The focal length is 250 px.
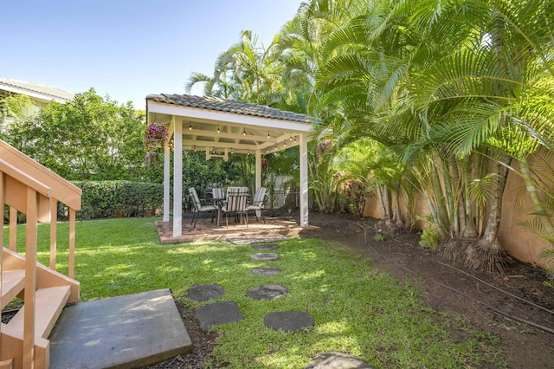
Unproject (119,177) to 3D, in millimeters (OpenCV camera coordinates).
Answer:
(-6833, -320, 10828)

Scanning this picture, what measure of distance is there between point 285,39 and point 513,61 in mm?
8634

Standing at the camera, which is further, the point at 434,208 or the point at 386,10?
the point at 434,208

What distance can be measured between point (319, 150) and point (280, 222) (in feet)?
9.31

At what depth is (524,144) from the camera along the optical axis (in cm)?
267

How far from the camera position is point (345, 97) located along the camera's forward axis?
4727 millimetres

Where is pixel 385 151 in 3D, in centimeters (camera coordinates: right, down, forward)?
(237, -73, 543)

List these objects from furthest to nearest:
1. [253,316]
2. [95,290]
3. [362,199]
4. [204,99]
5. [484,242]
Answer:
[362,199] > [204,99] > [484,242] > [95,290] > [253,316]

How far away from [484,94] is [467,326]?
2482mm

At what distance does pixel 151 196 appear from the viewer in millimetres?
10328

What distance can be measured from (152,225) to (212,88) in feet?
25.8

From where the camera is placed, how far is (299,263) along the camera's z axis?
13.9 feet

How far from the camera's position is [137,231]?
22.6 feet

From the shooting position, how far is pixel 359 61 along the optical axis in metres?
4.19

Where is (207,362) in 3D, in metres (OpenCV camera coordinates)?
(-0.52, 1.32, 1.85)

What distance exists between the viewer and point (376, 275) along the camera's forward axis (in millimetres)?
3639

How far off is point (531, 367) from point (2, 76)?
20.7 metres

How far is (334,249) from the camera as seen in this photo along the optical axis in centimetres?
520

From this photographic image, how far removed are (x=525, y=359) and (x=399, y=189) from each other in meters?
4.58

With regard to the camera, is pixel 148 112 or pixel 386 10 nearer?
pixel 386 10

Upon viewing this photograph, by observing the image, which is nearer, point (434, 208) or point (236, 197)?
point (434, 208)

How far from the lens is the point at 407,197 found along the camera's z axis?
6.14 meters

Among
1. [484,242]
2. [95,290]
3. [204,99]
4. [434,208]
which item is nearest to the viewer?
[95,290]
